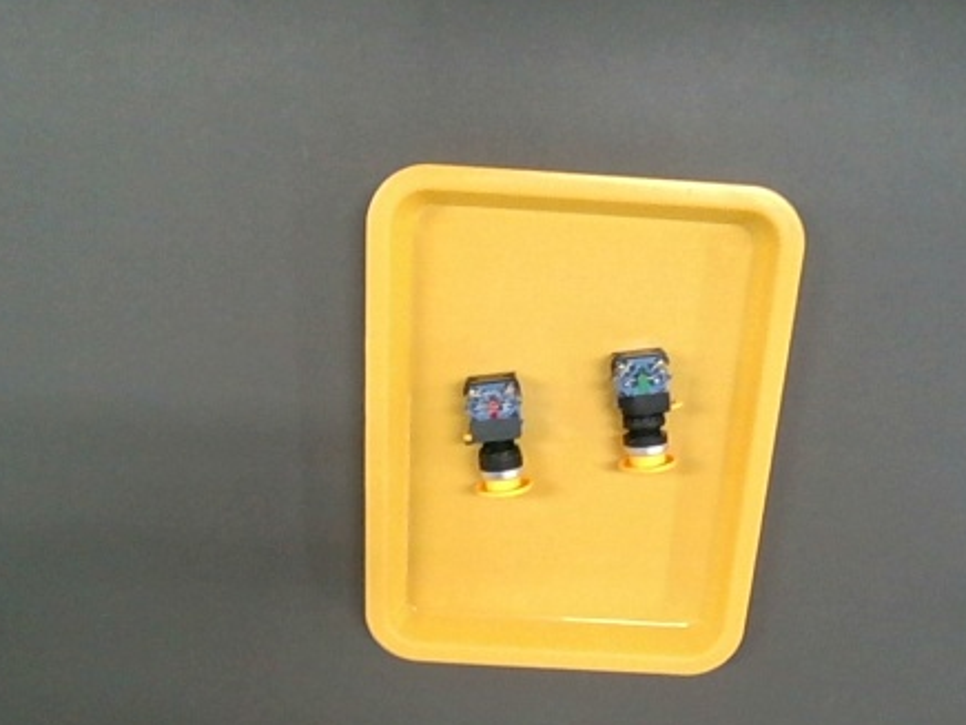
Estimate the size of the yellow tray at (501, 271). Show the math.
True size ≈ 33.0 cm
Edges: (560, 666), (589, 175)
Apparent size = √((589 − 560)² + (666 − 175)²) = 492 px
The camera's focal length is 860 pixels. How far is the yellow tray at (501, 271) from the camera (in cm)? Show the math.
Distance = focal length × true size ÷ apparent size = 860 × 33.0 ÷ 492 = 57.7 cm
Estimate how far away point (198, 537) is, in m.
0.612
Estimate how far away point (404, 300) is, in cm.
54.5
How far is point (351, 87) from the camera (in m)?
0.517
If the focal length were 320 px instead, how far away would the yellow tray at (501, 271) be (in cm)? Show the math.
Distance = focal length × true size ÷ apparent size = 320 × 33.0 ÷ 492 = 21.5 cm
